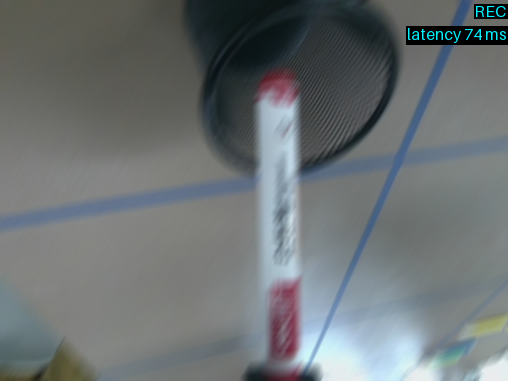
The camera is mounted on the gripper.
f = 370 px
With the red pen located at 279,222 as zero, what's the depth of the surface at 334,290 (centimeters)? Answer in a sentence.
The surface at 334,290 is farther from the camera than the red pen located at 279,222 by 45.5 cm.

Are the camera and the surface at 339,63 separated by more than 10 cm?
yes

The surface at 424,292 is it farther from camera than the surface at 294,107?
yes

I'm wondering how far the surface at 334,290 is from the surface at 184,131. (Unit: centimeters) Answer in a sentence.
The estimated distance from the surface at 334,290 to the surface at 184,131 is 40.2 cm.

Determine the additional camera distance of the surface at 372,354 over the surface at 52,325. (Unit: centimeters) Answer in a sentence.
The additional distance from the camera to the surface at 372,354, beyond the surface at 52,325, is 44.9 cm.

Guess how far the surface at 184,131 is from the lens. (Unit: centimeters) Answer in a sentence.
From where the picture was taken, the surface at 184,131 is about 29.6 cm away.

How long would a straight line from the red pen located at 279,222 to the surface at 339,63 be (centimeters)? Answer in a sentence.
Taking depth into account, the red pen located at 279,222 and the surface at 339,63 are 12.5 cm apart.

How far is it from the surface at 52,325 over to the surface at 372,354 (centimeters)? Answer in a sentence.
Measured in 3D, the distance from the surface at 52,325 to the surface at 372,354 is 75.1 cm.

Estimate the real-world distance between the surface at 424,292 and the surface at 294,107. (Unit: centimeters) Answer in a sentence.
From the surface at 424,292 to the surface at 294,107 it is 66.0 cm.

